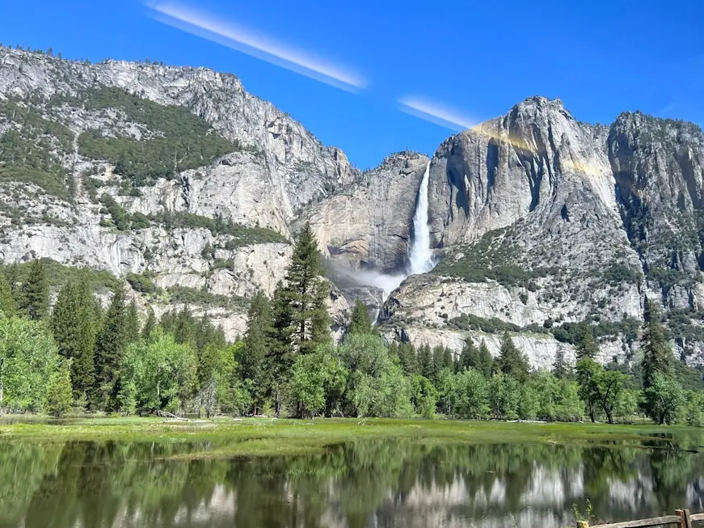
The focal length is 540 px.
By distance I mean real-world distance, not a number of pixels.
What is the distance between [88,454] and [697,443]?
5973 cm

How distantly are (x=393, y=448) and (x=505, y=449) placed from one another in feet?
31.6

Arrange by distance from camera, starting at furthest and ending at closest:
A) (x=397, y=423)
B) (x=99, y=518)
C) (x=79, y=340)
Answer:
(x=79, y=340) > (x=397, y=423) > (x=99, y=518)

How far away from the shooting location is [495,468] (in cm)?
3318

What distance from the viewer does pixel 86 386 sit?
7629cm

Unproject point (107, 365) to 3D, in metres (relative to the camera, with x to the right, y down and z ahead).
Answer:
(-36.36, 15.09, 79.18)

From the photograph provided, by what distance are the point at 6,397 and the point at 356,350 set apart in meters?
40.5

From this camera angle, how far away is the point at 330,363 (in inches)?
2575

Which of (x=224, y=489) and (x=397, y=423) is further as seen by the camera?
(x=397, y=423)

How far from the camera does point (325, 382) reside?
66.2m

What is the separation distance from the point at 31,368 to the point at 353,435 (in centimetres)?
4003

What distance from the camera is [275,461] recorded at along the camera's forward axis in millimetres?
31667

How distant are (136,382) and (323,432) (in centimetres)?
3207

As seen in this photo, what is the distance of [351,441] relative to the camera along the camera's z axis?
4509 cm

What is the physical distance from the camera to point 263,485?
24.2 meters

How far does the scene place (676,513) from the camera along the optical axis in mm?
17414

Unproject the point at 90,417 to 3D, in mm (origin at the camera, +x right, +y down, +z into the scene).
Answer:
(-30850, 18214, 62996)

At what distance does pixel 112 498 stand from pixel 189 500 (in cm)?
284

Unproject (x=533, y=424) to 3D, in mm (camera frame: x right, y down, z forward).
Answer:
(26082, 23175, 76987)

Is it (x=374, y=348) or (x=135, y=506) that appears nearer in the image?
(x=135, y=506)

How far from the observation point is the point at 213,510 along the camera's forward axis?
19305mm

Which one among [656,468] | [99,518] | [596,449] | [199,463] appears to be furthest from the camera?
[596,449]

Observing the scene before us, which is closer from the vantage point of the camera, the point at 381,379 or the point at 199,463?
the point at 199,463
